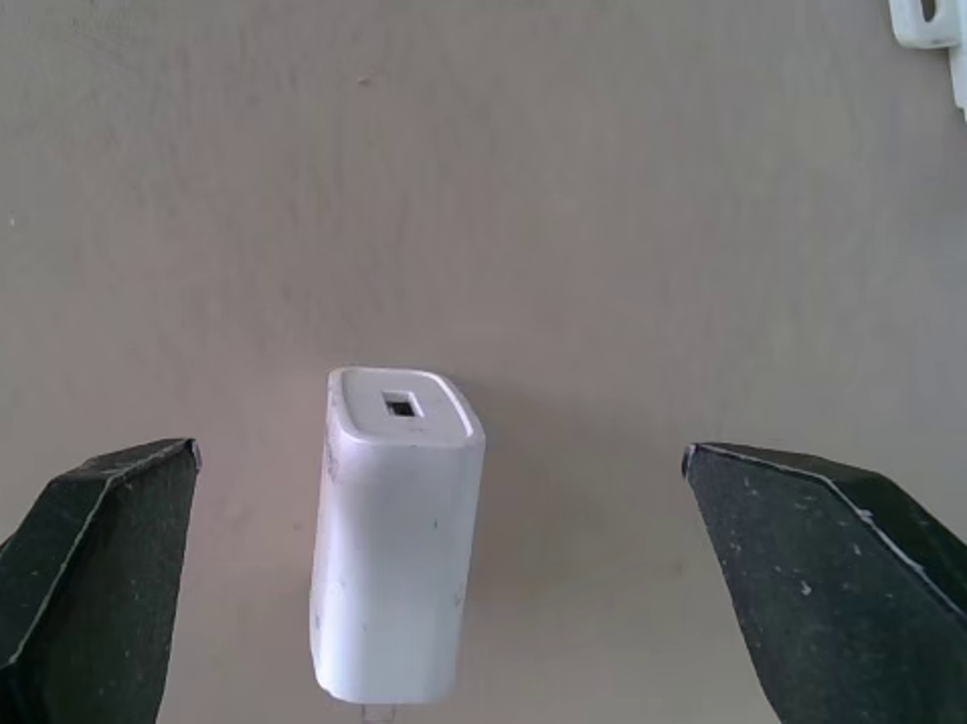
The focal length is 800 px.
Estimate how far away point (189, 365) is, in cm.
14.5
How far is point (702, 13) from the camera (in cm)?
14.0
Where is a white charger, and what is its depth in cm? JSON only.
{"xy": [397, 534], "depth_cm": 12.3}
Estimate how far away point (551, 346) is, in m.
0.16
